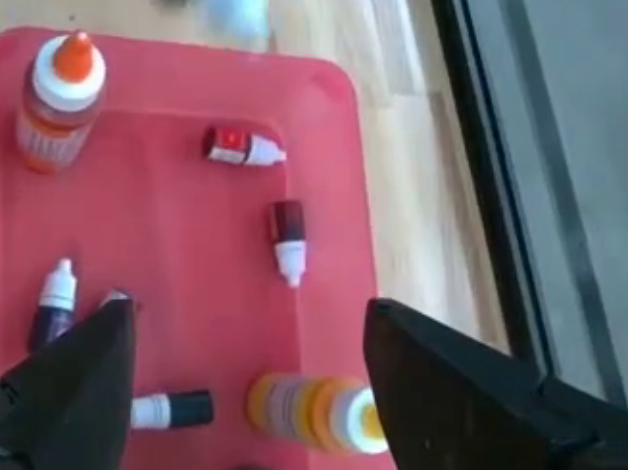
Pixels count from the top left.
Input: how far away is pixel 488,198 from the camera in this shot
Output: 17.8 inches.
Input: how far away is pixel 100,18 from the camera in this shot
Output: 13.5 inches.
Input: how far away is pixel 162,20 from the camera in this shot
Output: 14.3 inches.
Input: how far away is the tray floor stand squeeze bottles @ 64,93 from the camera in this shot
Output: 9.1 inches.
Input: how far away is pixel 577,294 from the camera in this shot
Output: 63.8 inches.
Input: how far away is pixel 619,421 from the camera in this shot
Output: 2.9 inches.
